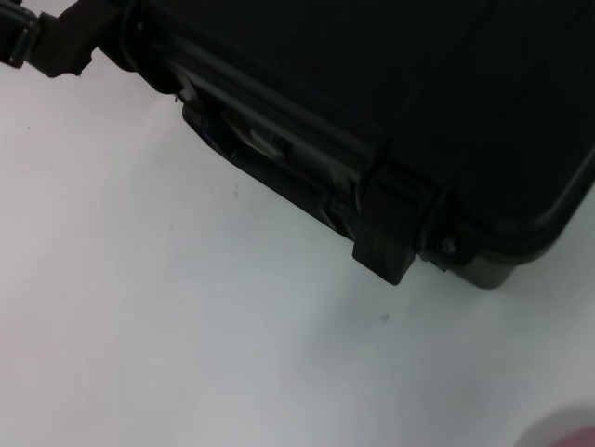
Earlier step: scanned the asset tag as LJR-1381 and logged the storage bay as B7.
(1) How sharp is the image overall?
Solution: The image is rather soft, with little fine detail visible.
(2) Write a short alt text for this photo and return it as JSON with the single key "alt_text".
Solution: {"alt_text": "A black hard-shell case with a handle and latches on a plain white surface."}
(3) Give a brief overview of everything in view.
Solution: A black hard case with a handle and latches along its edge fills the upper right of the view, resting on a pale, lightly marked surface. Part of a dark object shows at the upper left, and a bit of something pink is visible in the bottom right corner.
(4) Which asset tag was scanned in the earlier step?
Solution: The scanned asset tag was LJR-1381.
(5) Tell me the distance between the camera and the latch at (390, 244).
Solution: 21.8 cm
